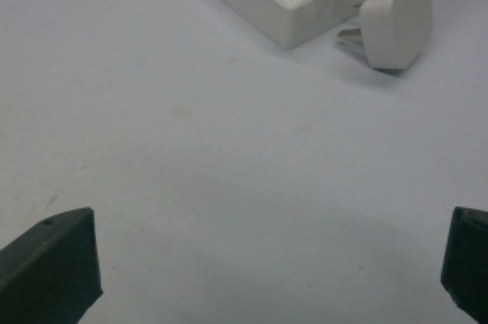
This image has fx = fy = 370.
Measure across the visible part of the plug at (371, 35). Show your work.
Real size ≈ 4.5 cm
Edges: (337, 35), (429, 35)
Size in the image = 429 - 337 = 92 px
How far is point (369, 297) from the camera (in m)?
0.13
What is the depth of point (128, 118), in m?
0.18
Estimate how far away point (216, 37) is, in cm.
20.6
